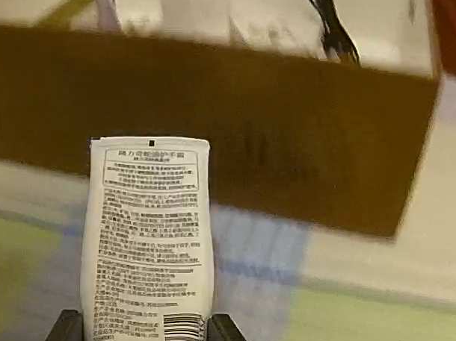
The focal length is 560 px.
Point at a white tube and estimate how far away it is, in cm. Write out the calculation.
Location: (148, 236)
Edges: (82, 306), (211, 310)
Span in pixels = √((211 − 82)² + (310 − 306)²) = 129 px
Actual span ≈ 3.4 cm
Depth = focal length × actual span ÷ span in pixels = 560 × 3.4 ÷ 129 = 14.8 cm
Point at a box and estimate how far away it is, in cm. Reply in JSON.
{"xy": [310, 139], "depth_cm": 28.3}
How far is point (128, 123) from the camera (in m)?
0.325
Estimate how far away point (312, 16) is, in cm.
47.9
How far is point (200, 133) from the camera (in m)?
0.309
